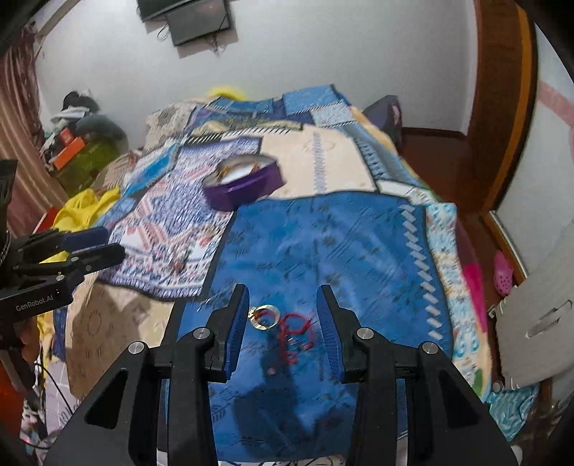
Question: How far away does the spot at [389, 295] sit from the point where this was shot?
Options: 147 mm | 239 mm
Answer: 147 mm

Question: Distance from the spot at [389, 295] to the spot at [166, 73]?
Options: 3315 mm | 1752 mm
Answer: 1752 mm

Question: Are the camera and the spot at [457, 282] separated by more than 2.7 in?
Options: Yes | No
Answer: Yes

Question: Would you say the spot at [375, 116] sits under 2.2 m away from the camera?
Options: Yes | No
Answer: Yes

